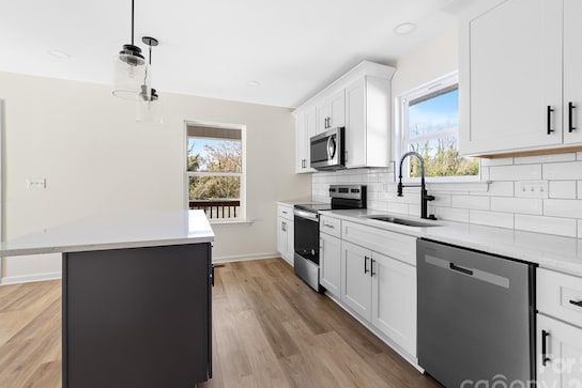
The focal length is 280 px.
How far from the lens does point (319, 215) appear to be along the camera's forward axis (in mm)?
2939

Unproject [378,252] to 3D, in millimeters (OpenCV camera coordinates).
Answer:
(660, 439, 2037)

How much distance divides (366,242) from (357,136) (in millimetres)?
1208

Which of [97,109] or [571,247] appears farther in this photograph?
[97,109]

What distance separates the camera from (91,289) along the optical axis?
54.4 inches

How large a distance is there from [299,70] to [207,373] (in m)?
2.89

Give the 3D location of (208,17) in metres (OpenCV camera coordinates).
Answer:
(-0.63, -1.37, 2.15)

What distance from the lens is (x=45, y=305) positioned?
9.57 ft

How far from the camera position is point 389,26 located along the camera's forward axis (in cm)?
215

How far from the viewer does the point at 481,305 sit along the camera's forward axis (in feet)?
4.20

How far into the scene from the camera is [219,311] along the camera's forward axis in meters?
2.68

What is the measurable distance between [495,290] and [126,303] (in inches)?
69.3

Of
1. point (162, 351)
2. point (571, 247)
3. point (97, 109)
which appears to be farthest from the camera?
point (97, 109)

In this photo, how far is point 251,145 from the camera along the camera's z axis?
4.37m

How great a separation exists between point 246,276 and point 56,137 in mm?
2917

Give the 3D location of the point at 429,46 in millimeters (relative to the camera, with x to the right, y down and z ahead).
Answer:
(1225, -1301, 2327)

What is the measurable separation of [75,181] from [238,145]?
2.13 meters

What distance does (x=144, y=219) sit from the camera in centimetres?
220

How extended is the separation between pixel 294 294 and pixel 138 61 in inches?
98.5

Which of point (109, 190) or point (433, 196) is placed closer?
point (433, 196)

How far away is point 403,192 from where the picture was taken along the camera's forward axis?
2.61m

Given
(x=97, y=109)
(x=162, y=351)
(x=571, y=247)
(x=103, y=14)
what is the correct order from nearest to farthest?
(x=571, y=247)
(x=162, y=351)
(x=103, y=14)
(x=97, y=109)
